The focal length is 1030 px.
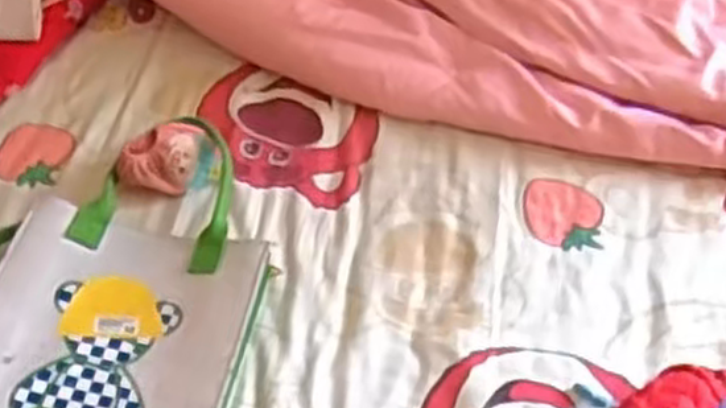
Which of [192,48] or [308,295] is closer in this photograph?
[308,295]

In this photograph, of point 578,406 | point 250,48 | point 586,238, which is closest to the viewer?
point 578,406

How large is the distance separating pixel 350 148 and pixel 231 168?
0.148 m

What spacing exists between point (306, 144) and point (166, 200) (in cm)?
17.6

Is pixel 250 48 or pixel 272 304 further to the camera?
pixel 250 48

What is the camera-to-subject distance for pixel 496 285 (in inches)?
40.97

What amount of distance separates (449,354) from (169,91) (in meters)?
0.465

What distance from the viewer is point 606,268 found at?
1.074 metres

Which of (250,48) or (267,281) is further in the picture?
(250,48)

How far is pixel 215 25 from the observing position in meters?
1.227

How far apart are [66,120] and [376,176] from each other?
0.361 meters

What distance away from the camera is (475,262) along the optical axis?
41.63 inches

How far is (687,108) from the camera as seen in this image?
1.161m

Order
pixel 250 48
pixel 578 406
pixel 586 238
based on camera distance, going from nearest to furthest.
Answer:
1. pixel 578 406
2. pixel 586 238
3. pixel 250 48

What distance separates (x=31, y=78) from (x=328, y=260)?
0.426 meters

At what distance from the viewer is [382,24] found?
1.207 meters

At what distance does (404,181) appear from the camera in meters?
1.131

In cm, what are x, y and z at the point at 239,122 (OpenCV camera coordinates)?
(-14.2, -9.4, 117.7)

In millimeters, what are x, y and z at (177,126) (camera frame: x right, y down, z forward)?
(-200, -84, 1103)

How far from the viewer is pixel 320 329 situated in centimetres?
100.1

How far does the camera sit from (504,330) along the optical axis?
1010mm

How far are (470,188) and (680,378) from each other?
0.313 metres

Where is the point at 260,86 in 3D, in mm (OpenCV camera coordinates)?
(-121, -139, 1216)
